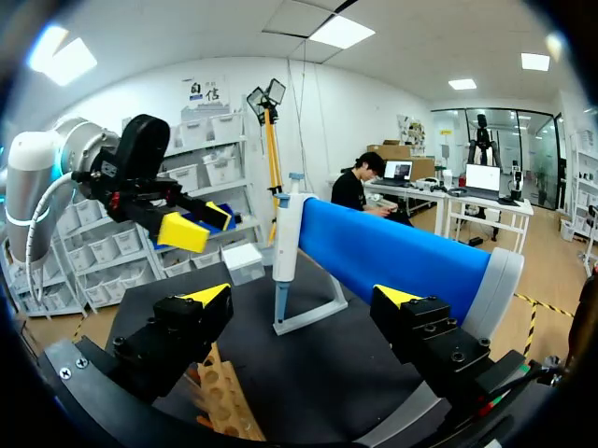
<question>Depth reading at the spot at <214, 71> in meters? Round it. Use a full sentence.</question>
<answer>Relative to the camera, the spot at <214, 71> sits at a depth of 1.8 meters.</answer>
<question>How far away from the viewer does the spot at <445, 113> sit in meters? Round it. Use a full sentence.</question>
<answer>The camera is separated from the spot at <445, 113> by 3.8 meters.</answer>
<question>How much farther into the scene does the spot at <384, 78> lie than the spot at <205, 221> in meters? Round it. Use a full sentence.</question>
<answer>The depth gap between the spot at <205, 221> and the farther spot at <384, 78> is 2.8 meters.</answer>
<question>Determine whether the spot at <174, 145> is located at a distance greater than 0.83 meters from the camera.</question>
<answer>yes</answer>
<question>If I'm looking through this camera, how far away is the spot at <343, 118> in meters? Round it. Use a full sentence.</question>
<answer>The camera depth at the spot at <343, 118> is 2.8 meters.</answer>
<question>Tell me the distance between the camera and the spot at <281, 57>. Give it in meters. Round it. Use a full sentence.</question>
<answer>The spot at <281, 57> appears at a camera distance of 2.1 meters.</answer>
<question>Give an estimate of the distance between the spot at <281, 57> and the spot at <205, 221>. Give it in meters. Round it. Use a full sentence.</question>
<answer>The vector from the spot at <281, 57> to the spot at <205, 221> has a length of 3.0 meters.</answer>
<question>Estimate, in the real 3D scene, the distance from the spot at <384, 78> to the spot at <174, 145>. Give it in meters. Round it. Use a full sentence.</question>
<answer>The spot at <384, 78> and the spot at <174, 145> sit about 3.8 meters from each other.</answer>
